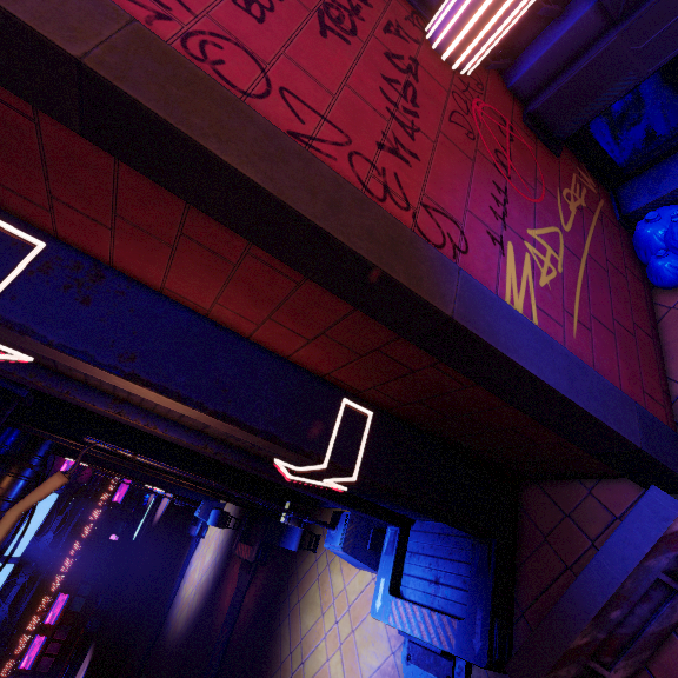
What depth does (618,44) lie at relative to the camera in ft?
13.7

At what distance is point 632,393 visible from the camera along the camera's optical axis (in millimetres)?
4091

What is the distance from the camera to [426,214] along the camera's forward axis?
3.18m

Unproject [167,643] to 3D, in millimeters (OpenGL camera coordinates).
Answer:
(-7022, -12533, -15657)

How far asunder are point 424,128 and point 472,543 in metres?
5.73

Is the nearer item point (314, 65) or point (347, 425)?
point (314, 65)

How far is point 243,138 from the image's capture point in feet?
7.24

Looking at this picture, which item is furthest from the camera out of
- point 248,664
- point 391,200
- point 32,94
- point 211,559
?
point 211,559

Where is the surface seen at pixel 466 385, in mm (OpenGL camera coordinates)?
(1304, -472, -3784)

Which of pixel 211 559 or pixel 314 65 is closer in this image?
pixel 314 65

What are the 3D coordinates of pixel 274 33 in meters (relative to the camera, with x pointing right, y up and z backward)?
(-0.49, 2.34, -2.92)

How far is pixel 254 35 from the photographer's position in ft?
9.16

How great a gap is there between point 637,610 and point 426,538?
11.1 ft

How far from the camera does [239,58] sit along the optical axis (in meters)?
2.64

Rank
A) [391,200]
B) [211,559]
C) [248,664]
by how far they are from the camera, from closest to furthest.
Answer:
[391,200] → [248,664] → [211,559]

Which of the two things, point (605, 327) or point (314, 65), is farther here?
point (605, 327)

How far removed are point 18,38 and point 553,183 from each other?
532 cm

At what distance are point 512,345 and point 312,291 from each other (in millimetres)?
1674

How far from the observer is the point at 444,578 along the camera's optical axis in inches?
231

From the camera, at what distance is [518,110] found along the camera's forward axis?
5038 mm

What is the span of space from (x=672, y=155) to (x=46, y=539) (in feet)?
135

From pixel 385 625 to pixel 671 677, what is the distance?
14.3 feet

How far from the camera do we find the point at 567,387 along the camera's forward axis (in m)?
3.14
